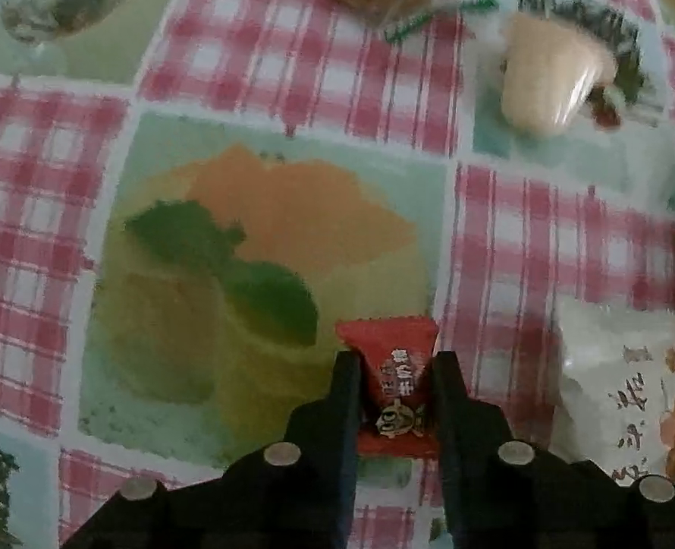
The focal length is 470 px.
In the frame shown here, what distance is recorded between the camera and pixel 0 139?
0.144m

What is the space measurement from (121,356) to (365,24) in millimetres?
154

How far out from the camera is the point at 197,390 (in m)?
0.141

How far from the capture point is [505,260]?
0.160 m

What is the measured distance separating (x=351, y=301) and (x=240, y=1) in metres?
0.129

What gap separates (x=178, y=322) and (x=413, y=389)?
7.7cm

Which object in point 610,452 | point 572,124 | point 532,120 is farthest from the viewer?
point 572,124

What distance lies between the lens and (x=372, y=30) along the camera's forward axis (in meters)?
0.170

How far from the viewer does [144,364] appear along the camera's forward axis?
0.140m

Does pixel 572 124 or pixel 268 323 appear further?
pixel 572 124

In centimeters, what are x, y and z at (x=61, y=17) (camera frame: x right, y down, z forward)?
(-12.5, -10.8, 15.5)

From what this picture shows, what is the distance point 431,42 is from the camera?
0.565 feet

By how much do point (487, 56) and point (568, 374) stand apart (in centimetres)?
13.2

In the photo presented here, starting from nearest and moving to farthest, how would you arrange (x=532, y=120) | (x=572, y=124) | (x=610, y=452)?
1. (x=610, y=452)
2. (x=532, y=120)
3. (x=572, y=124)

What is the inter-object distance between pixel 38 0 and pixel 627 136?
0.284m

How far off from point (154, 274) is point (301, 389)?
0.060 metres

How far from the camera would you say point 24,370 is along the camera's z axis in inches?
5.26

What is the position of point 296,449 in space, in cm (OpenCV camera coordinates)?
(-0.8, 3.3, 8.3)

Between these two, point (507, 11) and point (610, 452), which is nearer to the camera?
point (610, 452)

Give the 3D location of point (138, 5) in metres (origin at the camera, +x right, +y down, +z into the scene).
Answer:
(-0.087, -0.110, 0.160)

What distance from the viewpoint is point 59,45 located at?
0.153 m

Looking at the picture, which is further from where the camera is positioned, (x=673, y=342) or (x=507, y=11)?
(x=507, y=11)

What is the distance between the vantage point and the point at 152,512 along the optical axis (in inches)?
2.67
